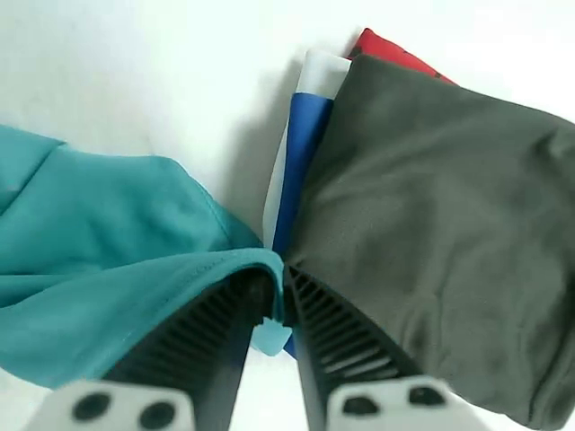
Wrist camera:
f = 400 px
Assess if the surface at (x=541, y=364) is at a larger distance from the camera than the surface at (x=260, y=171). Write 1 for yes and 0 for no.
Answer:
0
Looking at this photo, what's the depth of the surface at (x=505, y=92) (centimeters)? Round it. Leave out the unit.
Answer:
28
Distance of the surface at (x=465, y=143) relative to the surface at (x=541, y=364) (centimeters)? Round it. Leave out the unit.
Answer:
11
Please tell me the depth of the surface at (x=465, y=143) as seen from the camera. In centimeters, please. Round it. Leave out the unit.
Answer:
20
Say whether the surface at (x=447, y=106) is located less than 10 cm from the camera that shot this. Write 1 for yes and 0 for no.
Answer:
0
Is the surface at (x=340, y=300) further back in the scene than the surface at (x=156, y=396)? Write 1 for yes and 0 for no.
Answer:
1
